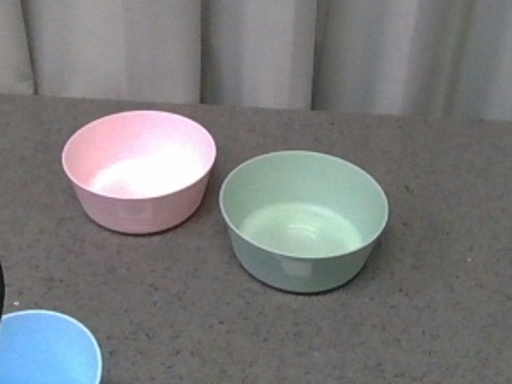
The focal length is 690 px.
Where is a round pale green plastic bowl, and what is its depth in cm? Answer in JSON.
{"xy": [305, 213], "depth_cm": 53.6}
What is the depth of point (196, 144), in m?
0.574
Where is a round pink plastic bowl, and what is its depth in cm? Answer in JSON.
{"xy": [135, 165], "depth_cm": 59.3}
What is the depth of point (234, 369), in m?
0.418
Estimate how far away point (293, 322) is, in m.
0.449
